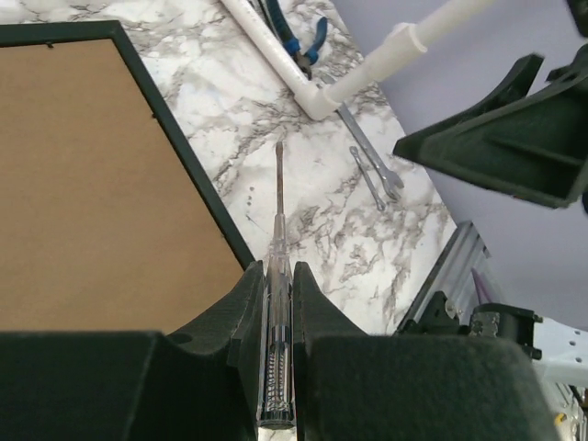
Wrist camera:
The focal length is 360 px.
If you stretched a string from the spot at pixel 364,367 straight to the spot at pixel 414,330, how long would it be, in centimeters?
Somewhere around 53.6 centimeters.
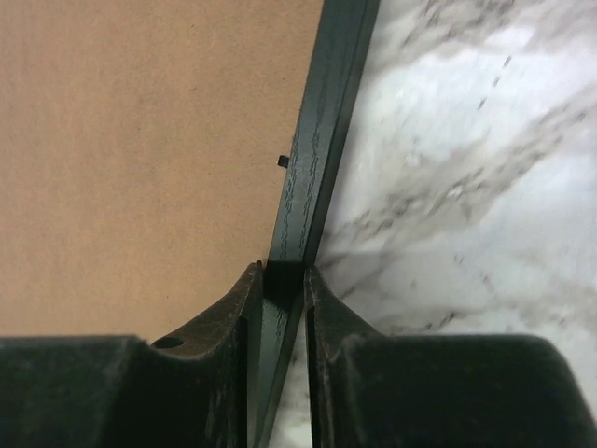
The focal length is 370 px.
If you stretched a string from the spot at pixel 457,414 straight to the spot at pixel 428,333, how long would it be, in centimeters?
Somewhere around 11.8 centimeters.
